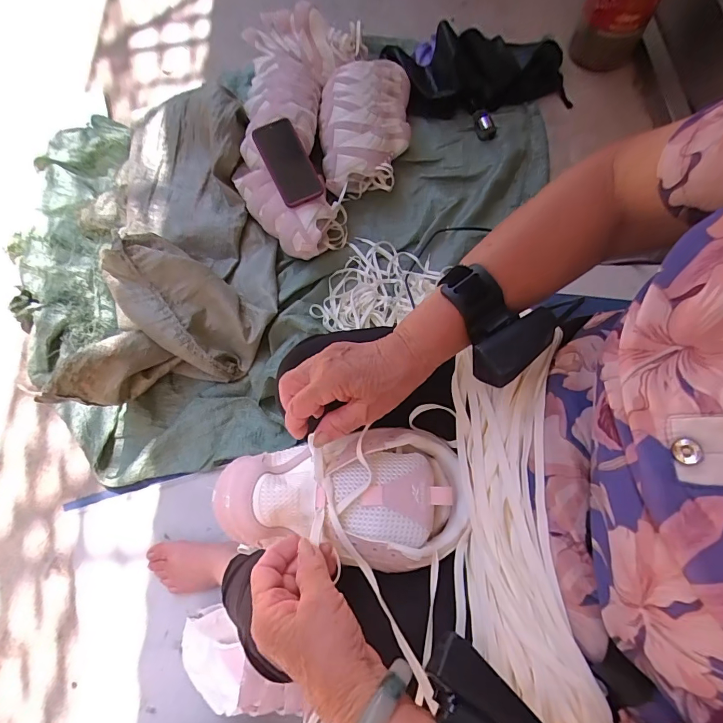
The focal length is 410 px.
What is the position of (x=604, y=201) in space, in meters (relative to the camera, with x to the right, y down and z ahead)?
(0.170, -0.112, 0.285)

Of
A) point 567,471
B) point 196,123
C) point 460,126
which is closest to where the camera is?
point 567,471

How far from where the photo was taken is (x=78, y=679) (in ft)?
2.216

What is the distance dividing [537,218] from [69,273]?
96.8 cm

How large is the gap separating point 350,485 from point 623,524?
201 mm

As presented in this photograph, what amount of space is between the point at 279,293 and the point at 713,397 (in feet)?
2.486

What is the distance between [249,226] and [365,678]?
84.7 centimetres

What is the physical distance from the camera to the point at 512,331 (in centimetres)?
31.1

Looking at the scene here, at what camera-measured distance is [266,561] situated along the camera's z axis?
305mm

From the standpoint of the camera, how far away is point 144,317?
0.720 m

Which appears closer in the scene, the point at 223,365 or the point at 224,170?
the point at 223,365

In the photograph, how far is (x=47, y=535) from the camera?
74.4 centimetres

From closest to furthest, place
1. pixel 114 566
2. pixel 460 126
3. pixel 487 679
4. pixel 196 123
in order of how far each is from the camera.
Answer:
1. pixel 487 679
2. pixel 114 566
3. pixel 196 123
4. pixel 460 126

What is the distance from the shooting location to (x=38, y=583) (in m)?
0.719

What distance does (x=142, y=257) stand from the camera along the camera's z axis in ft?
2.325

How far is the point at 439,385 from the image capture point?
15.05 inches

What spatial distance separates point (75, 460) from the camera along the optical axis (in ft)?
2.590

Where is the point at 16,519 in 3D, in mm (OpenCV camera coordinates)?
(-642, 293, 758)

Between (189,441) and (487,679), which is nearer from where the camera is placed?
(487,679)

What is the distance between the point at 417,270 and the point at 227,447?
20.33 inches

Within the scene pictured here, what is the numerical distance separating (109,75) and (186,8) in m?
0.328

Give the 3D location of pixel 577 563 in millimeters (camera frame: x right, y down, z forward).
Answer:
(150, 140, 283)

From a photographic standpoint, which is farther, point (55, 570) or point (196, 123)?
point (196, 123)
